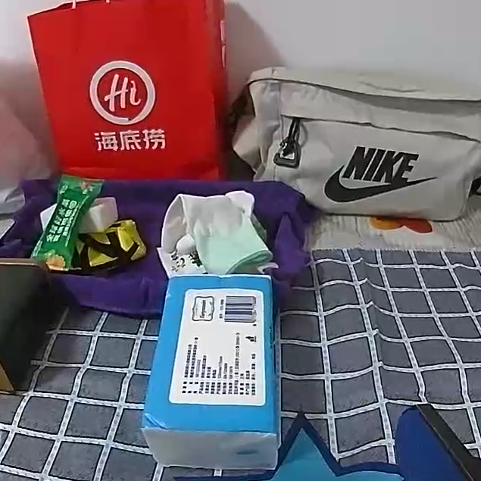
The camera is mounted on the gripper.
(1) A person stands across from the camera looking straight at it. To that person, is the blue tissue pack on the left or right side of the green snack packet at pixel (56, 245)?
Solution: left
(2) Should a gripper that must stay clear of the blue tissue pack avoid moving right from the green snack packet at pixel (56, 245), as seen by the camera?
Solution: yes
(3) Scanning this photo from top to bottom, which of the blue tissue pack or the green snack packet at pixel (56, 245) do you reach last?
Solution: the blue tissue pack
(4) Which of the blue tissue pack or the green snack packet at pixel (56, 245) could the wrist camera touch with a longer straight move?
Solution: the green snack packet
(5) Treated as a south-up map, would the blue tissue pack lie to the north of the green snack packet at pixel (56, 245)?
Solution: yes
